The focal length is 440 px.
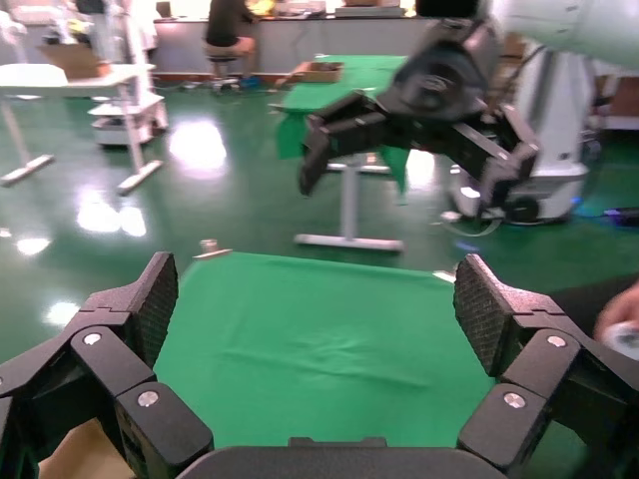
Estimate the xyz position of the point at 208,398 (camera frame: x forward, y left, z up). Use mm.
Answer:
(652, 172, -244)

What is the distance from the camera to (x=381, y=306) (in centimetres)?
83.6

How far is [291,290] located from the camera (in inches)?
34.25

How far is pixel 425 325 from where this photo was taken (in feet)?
2.607

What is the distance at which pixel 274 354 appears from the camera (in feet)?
2.398

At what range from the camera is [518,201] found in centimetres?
248.9

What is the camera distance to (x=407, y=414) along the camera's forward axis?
64.1cm

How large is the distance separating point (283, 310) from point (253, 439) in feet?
0.879

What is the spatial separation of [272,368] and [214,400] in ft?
0.347

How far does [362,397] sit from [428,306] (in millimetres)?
252

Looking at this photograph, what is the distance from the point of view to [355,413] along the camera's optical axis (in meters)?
0.639

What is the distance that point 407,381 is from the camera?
0.689 m

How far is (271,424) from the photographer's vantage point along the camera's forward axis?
619mm

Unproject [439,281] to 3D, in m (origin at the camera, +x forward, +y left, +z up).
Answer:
(0.902, -0.242, -0.087)

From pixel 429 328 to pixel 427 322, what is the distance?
15 mm

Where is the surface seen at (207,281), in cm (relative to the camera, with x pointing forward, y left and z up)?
(88.8, 23.5, -8.8)

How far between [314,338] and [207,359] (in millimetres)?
187
